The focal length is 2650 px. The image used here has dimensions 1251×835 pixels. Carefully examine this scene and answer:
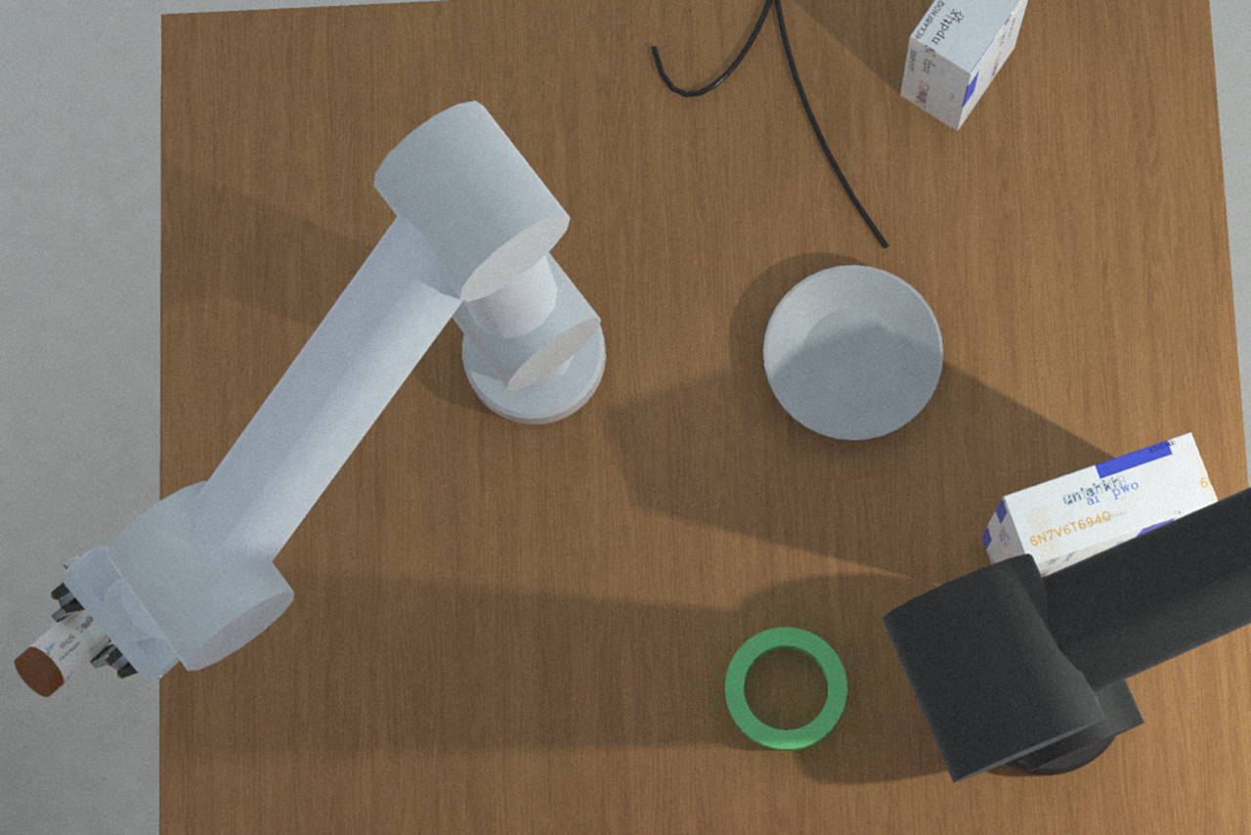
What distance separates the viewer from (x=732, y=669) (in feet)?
7.807

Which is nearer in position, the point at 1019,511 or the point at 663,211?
the point at 1019,511

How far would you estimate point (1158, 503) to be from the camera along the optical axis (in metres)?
2.191

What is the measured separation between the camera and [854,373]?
2.448 m

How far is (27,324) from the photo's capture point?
135.67 inches

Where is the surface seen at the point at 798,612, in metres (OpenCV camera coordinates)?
(0.158, 0.178, 2.411)

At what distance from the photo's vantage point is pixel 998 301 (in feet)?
8.065

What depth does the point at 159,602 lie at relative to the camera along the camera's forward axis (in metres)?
2.008

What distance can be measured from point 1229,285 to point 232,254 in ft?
3.061

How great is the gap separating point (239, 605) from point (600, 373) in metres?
0.554

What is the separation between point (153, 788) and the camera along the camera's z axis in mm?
3319

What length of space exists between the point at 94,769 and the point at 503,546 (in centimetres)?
109.9

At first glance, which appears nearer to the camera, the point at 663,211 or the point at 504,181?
the point at 504,181

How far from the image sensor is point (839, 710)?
2.368m

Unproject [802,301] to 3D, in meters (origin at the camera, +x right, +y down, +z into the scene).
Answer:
(0.164, -0.107, 2.451)

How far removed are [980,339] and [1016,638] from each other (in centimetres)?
81.7

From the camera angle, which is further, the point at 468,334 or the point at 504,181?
the point at 468,334
